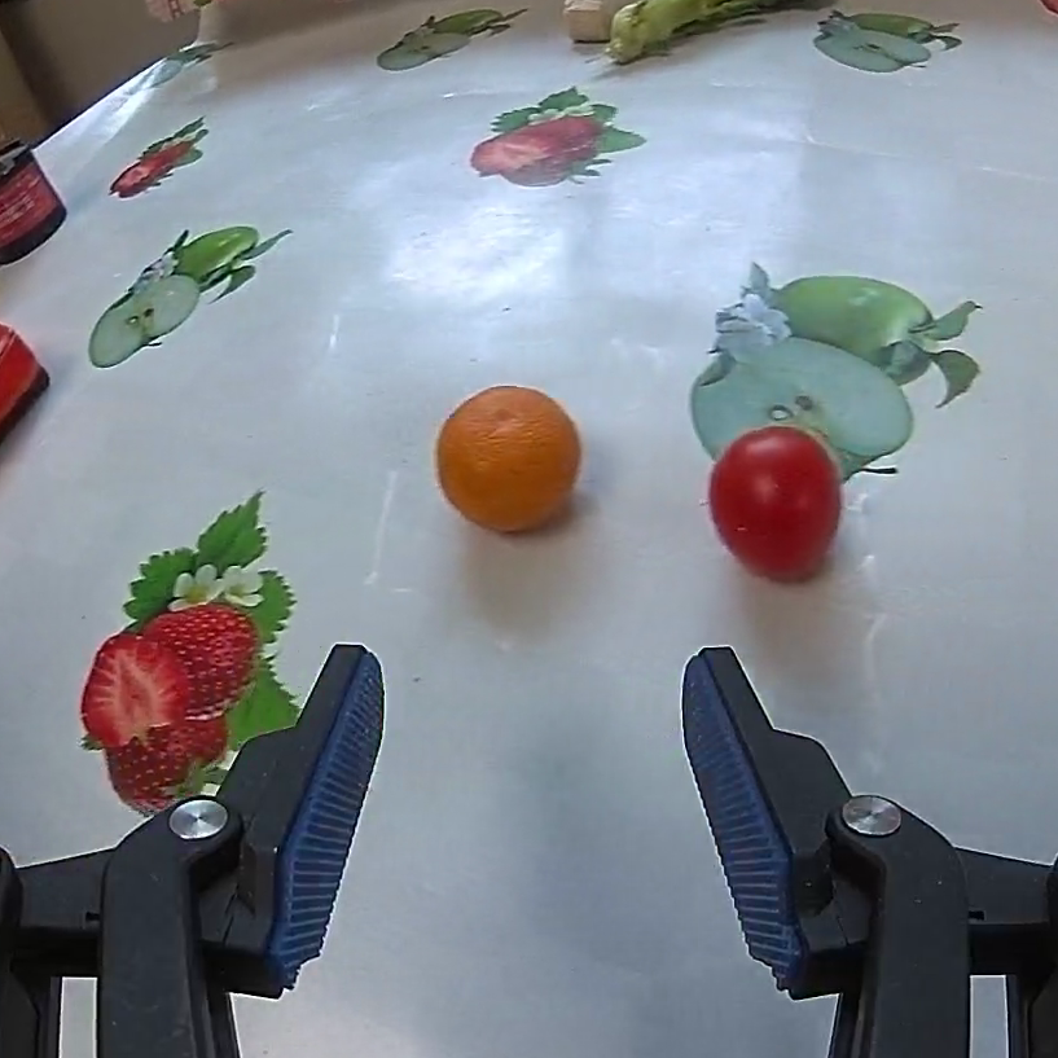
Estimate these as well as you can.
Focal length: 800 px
| shallower of the dark jar at [5, 197] and the red tomato at [776, 495] | red tomato |
| breadth of the red tomato at [776, 495] (centimeters) | 2.9 |
